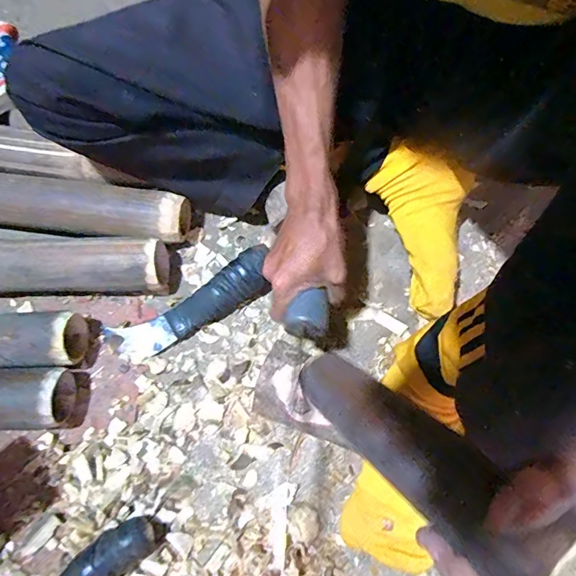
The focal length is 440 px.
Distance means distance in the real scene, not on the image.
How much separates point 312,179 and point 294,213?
0.037 meters

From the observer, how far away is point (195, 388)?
18.37 inches

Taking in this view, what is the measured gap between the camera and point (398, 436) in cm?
27.1

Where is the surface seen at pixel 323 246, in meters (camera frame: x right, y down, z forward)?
(0.032, -0.037, 0.390)

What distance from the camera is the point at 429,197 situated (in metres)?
0.462

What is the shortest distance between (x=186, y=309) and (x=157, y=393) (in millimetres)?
94

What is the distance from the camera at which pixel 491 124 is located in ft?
1.484

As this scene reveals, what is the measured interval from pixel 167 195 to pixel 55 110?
14.2cm

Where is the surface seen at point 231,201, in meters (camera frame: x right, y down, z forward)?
(-0.065, -0.099, 0.497)

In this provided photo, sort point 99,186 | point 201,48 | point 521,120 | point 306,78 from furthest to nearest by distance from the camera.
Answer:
point 99,186 > point 521,120 > point 201,48 > point 306,78

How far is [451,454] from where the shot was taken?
248mm

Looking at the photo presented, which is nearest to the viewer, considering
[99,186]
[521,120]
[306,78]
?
[306,78]

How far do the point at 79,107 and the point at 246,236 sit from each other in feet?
0.734

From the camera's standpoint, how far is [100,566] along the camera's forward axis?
1.235 feet

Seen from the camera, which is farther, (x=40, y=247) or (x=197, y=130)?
(x=40, y=247)

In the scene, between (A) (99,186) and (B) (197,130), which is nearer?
(B) (197,130)

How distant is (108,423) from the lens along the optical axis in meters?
0.452

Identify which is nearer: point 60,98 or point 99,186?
point 60,98

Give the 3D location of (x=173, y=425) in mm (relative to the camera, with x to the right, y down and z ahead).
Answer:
(-119, 143, 452)

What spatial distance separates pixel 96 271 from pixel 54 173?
5.60 inches

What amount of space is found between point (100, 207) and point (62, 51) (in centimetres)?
15.9

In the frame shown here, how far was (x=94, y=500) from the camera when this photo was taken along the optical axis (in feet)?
1.378

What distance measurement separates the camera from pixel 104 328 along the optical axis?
488 mm
